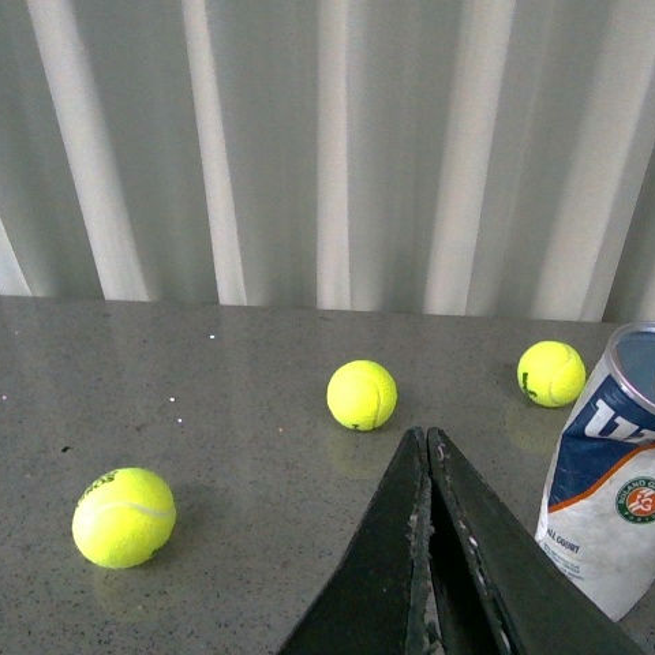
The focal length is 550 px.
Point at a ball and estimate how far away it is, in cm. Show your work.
Pixel: (126, 512)
Endpoints: (91, 485), (156, 550)
Size in the image = √((156 − 91)² + (550 − 485)²) = 92 px
Physical size ≈ 6.4 cm
Distance from the camera = focal length × physical size ÷ size in the image = 550 × 6.4 ÷ 92 = 38.3 cm
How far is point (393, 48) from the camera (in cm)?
58.2
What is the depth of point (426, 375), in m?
0.62
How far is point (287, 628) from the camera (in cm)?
35.8
